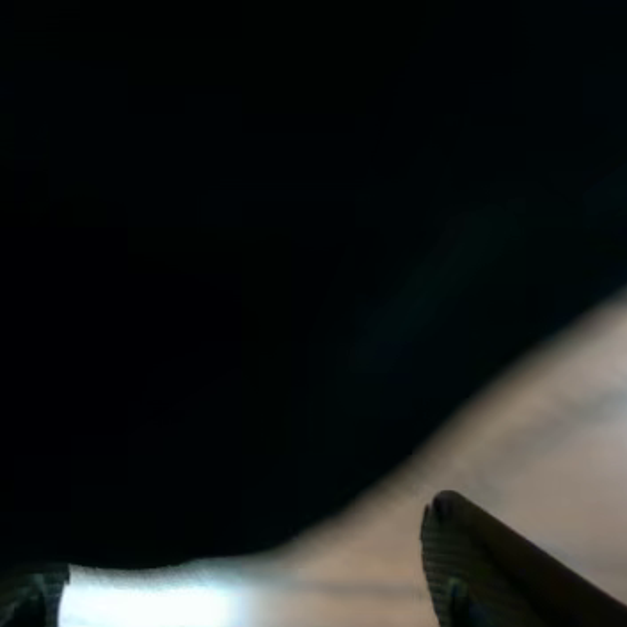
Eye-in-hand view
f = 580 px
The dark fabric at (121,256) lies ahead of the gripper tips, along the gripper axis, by 0.7 in.
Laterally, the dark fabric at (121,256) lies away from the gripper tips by 0.8 in left.
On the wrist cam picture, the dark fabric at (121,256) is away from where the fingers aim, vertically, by 1.6 in up.
